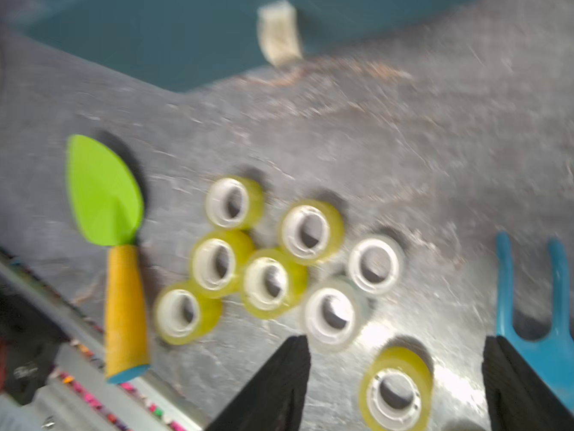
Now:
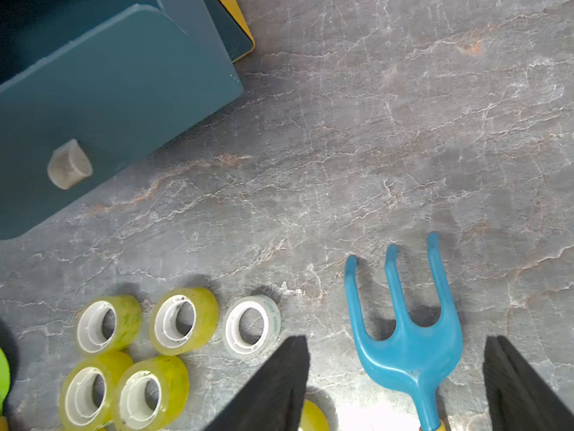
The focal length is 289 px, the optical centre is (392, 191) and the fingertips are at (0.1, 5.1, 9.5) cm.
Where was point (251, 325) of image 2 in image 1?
[374, 262]
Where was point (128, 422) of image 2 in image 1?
[250, 297]
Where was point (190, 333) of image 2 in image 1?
[316, 249]
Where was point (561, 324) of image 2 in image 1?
out of view
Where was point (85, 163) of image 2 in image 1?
[295, 38]
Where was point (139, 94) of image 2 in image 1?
out of view
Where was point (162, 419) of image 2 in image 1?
[280, 310]
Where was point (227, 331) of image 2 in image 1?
[352, 260]
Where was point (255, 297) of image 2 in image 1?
[387, 239]
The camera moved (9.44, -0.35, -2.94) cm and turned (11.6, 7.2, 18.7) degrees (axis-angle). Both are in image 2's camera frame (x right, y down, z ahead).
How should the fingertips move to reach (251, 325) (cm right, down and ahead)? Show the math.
Match in image 1: (374, 262)
Lens distortion: small
With the camera's turn undone = (374, 262) rotated by (-11.6, -7.2, -18.7) degrees = (371, 337)
Parallax in x = 371 - 251 = 120 px
Pixels from centre = 371 - 392 = -21 px
Depth = (focal length * move right - pixels from centre * move ahead) / parallax = (289 * 9.44 - (-21) * (-2.94)) / 120 = (2728.16 - 61.74) / 120 = 2666.42 / 120 = 22.2 cm
Right of the camera: about -10.9 cm
Down from the camera: about 9.6 cm
Offset = (right, down, depth) - fingertips = (-10.9, 9.6, 22.2) - (0.1, 5.1, 9.5) = (-11.0, 4.5, 12.7) cm
Between the fingers? no
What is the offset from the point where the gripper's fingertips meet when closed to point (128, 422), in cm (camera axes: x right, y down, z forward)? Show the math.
Match in image 1: (250, 297)
Lens distortion: small
With the camera's turn undone = (250, 297) rotated by (-11.6, -7.2, -18.7) degrees = (242, 437)
Parallax in x = 242 - 128 = 114 px
Pixels from centre = 242 - 392 = -150 px
Depth = (focal length * move right - pixels from centre * move ahead) / parallax = (289 * 9.44 - (-150) * (-2.94)) / 114 = (2728.16 - 441) / 114 = 2287.16 / 114 = 20.1 cm
Right of the camera: about -18.4 cm
Down from the camera: about 15.0 cm
Offset = (right, down, depth) - fingertips = (-18.4, 15.0, 20.1) - (0.1, 5.1, 9.5) = (-18.5, 9.9, 10.6) cm
Between the fingers? no
